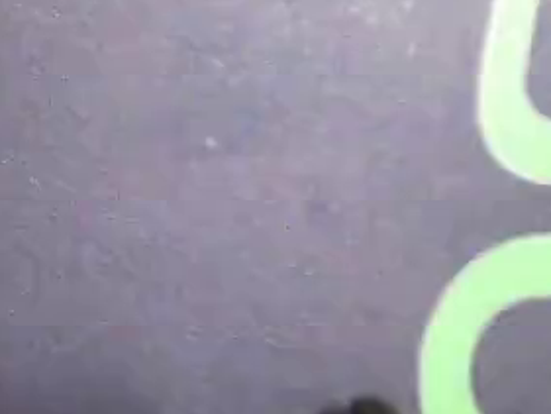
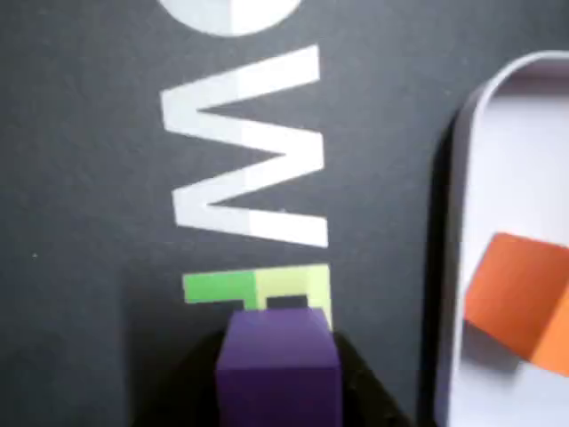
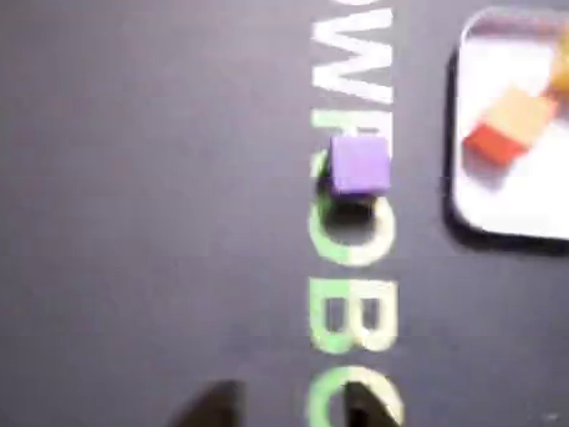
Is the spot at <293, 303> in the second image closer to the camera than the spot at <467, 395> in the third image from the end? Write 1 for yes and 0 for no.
1

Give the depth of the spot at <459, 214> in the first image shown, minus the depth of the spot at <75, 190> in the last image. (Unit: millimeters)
-128 mm

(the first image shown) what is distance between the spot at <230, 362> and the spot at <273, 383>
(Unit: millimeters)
~7 mm

